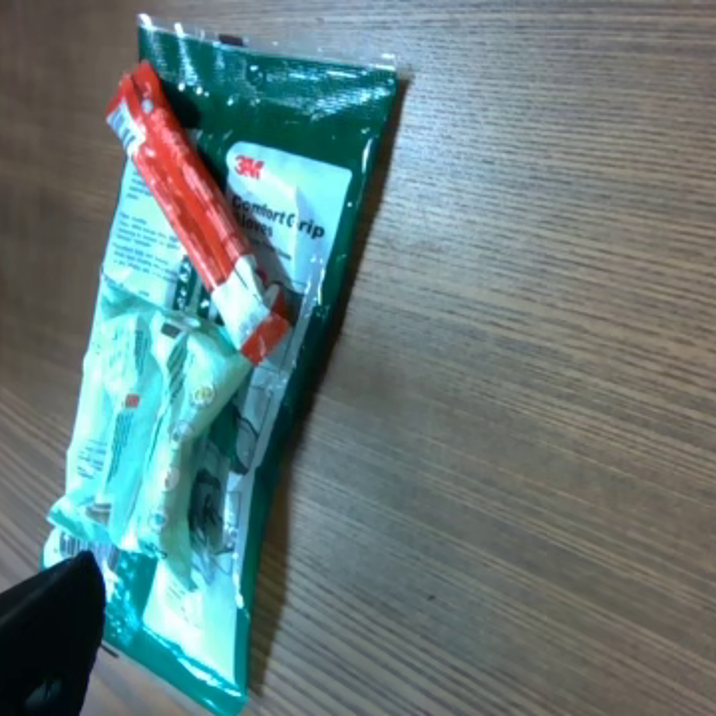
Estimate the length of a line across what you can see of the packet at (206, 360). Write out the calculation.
Actual span ≈ 29.6 cm
Edges: (144, 666), (270, 46)
Span in pixels = sqrt((270 - 144)^2 + (666 - 46)^2) = 633 px
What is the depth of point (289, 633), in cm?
29.1
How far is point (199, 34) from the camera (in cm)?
28.5
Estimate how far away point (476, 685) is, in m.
0.25
